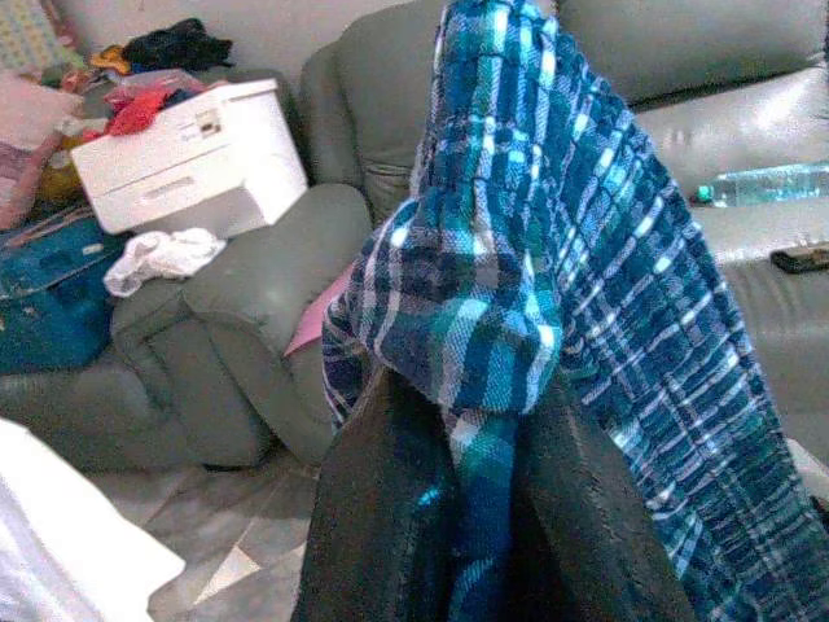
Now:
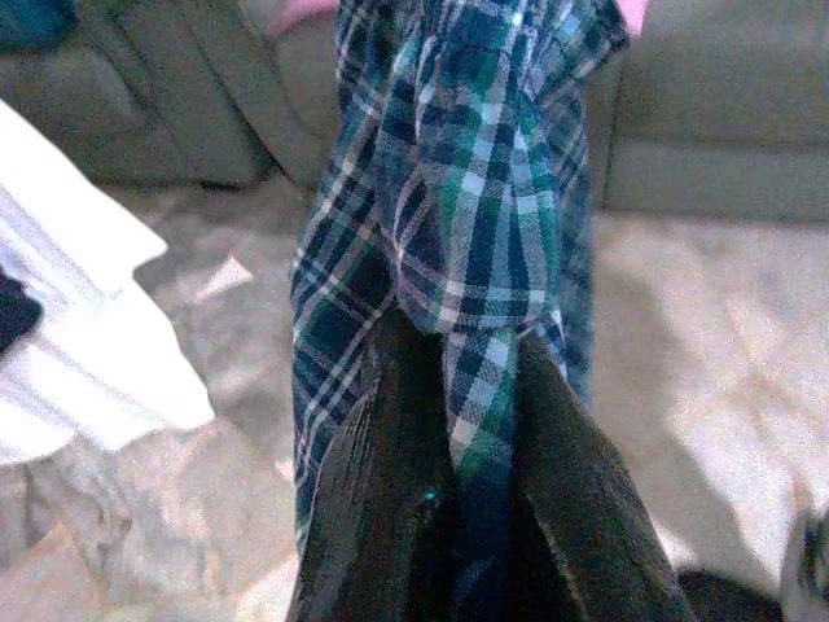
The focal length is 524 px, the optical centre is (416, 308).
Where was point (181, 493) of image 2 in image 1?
out of view
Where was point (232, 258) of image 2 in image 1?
[236, 548]
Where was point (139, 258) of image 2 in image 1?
[156, 584]
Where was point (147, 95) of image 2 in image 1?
[163, 396]
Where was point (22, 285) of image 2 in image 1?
out of view
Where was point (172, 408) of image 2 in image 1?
out of view
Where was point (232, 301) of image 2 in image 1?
[237, 601]
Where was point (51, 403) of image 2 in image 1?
out of view
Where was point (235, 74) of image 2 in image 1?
[249, 376]
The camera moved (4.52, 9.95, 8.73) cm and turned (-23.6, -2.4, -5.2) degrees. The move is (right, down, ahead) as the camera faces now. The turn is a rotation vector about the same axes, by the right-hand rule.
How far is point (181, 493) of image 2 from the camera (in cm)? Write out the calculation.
In image 1: out of view, so can't triangulate
Depth by eye ≈ 84.2 cm
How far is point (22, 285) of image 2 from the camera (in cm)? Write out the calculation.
In image 1: out of view, so can't triangulate
Depth by eye ≈ 65.4 cm
